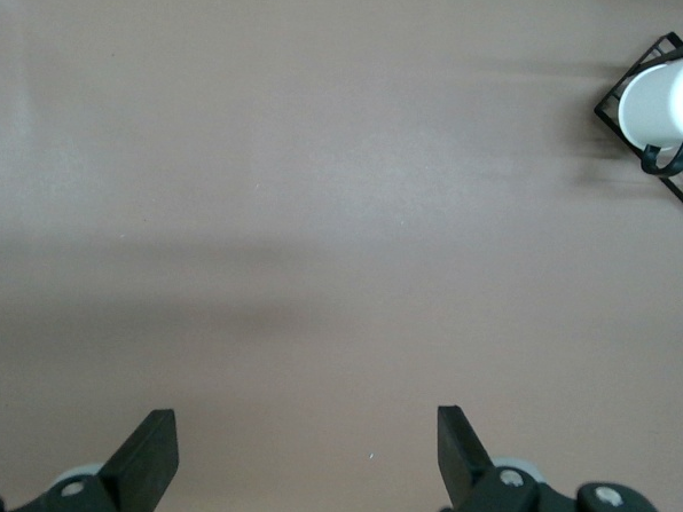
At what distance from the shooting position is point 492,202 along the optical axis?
0.573 metres

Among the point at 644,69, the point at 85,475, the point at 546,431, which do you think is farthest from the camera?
the point at 546,431

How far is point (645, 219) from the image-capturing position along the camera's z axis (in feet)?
1.904

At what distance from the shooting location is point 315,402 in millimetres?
599

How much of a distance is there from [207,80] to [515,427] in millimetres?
612

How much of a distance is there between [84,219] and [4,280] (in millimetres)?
134

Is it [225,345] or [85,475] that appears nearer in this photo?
[85,475]

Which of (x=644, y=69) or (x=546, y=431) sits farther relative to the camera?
(x=546, y=431)

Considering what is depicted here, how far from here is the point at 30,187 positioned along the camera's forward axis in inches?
21.88

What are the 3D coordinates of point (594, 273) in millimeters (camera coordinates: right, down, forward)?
(336, 23, 587)

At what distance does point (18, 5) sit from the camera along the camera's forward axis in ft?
1.739

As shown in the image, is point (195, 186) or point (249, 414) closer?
point (195, 186)

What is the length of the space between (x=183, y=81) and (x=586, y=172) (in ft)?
1.721

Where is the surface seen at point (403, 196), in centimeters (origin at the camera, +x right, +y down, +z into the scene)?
(8.0, -7.6, 56.9)

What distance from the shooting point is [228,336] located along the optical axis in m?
0.585

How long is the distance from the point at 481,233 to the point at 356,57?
0.273 meters

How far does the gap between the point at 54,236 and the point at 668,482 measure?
2.953 ft

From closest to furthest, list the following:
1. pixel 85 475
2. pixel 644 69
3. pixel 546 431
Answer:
pixel 85 475, pixel 644 69, pixel 546 431

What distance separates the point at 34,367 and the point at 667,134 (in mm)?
804

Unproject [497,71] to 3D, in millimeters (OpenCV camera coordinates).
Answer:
(197, -232, 553)

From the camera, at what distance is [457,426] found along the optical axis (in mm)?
131

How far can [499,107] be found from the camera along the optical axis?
1.833ft

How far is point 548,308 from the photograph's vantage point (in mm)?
592
